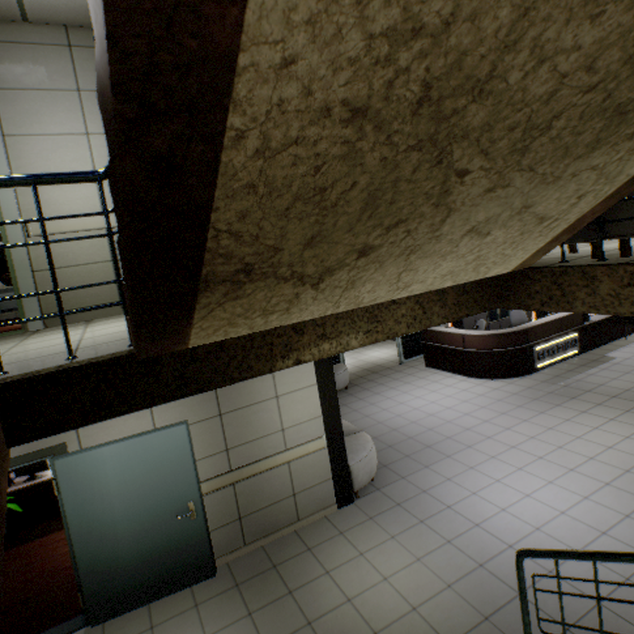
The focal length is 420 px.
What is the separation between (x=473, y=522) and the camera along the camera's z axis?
19.0 ft

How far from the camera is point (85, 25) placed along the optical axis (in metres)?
4.46

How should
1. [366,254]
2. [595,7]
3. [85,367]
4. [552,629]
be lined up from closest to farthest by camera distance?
[595,7], [366,254], [85,367], [552,629]

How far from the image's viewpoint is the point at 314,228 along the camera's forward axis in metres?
1.45

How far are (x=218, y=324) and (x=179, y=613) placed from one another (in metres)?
4.74

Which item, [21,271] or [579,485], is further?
[579,485]

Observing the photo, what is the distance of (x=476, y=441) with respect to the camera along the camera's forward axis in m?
7.88

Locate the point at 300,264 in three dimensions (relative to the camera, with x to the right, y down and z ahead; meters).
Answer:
(-0.07, -0.21, 1.66)

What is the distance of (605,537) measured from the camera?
5.21 m

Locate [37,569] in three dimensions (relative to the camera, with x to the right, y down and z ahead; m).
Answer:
(-4.04, 3.62, 6.15)

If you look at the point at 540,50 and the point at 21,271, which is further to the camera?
the point at 21,271

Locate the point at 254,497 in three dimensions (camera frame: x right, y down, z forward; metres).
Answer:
(-0.87, 2.45, 5.87)

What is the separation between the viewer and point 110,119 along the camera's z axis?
2.87ft

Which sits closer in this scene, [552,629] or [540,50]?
[540,50]

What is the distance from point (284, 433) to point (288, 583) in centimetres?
175

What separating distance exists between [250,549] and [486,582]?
2976 mm

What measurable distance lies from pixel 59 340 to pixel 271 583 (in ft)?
12.9

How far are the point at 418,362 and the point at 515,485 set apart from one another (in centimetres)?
677

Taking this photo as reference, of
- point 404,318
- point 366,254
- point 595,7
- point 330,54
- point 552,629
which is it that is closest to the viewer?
point 330,54

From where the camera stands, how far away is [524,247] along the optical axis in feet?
8.57

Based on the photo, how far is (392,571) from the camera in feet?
17.0

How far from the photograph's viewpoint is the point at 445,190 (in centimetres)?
157

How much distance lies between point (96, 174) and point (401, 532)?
562 cm
